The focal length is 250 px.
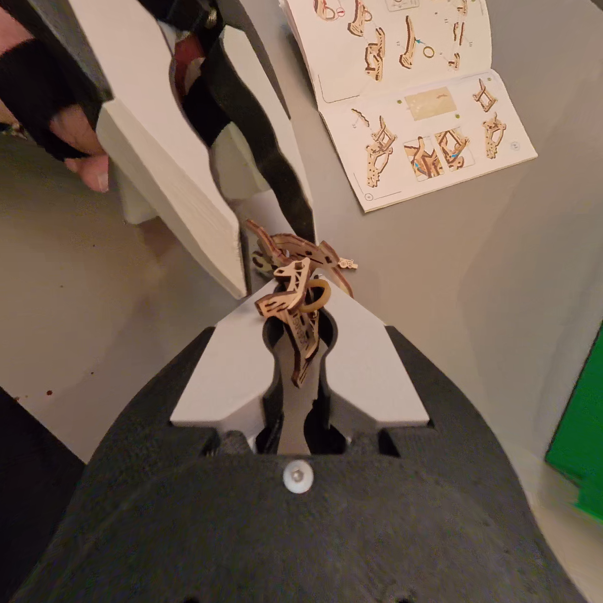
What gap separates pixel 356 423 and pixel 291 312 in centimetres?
5.0

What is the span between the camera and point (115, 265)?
0.160 meters

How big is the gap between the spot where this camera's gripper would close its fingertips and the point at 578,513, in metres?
0.244

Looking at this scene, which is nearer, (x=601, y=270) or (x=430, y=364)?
(x=430, y=364)

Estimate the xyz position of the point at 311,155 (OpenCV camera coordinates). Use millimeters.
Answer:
(7, -109, 188)

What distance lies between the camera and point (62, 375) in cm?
14.7

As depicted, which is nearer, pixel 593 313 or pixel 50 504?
pixel 50 504

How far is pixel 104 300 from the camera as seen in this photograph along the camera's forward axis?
15.6cm

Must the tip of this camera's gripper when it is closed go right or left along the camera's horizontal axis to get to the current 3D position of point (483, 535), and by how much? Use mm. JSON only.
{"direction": "right", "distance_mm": 30}

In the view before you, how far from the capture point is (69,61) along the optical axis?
62 mm

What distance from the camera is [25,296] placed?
0.495 ft

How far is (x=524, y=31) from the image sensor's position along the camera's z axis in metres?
0.233

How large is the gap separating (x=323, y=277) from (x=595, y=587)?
268 millimetres

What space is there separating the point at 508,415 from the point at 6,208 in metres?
0.353

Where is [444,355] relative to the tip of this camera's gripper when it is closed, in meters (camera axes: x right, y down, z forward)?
(0.099, 0.053, 0.024)

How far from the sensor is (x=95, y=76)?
6.4 centimetres

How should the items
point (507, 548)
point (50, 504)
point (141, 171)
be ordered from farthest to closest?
point (50, 504), point (141, 171), point (507, 548)

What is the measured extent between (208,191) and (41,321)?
150 millimetres

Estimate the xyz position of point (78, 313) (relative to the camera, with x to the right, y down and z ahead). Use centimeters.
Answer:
(-13.5, 0.7, 15.3)

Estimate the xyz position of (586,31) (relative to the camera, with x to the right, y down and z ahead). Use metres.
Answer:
(0.273, -0.258, 0.242)

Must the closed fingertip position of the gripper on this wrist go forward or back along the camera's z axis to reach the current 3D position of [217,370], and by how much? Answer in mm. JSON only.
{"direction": "back", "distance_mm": 76}

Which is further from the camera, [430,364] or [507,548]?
[430,364]

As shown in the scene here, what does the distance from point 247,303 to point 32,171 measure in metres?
0.180

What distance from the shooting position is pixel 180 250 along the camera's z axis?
0.166 meters

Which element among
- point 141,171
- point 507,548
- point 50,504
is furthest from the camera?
point 50,504

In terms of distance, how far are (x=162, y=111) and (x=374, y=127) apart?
0.172 meters

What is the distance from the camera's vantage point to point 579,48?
0.238 meters
